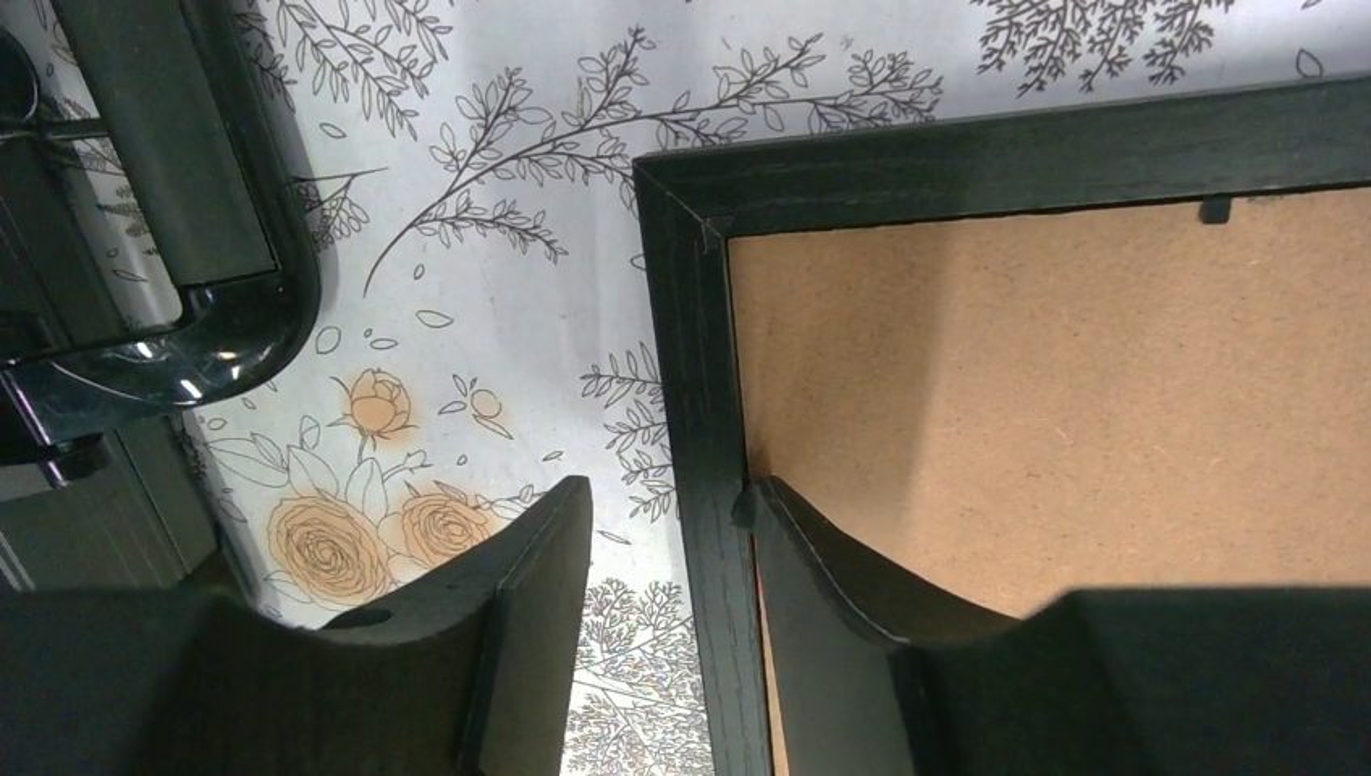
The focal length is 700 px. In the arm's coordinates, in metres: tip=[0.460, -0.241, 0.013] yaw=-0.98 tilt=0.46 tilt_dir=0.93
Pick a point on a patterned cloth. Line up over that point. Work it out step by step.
Patterned cloth: at (469, 109)
Spot straight below the gripper: (683, 467)
Offset right in the image ≈ -0.046 m
Offset up in the image ≈ 0.074 m
Image right, in the arm's axes = (cos(yaw), sin(yaw)) = (cos(-0.98), sin(-0.98)) = (0.557, -0.830)
Image up, in the arm's axes = (-sin(yaw), cos(yaw)) = (0.830, 0.557)
Move = offset right × image right + offset up × image up = -0.046 × (0.557, -0.830) + 0.074 × (0.830, 0.557) = (0.036, 0.079) m
Goal = tip + move = (0.460, -0.241) + (0.036, 0.079) = (0.496, -0.162) m
Distance to move = √(0.036² + 0.079²) = 0.087 m
Lined up before moving (within 0.02 m)? 0.087 ≥ 0.02, so no
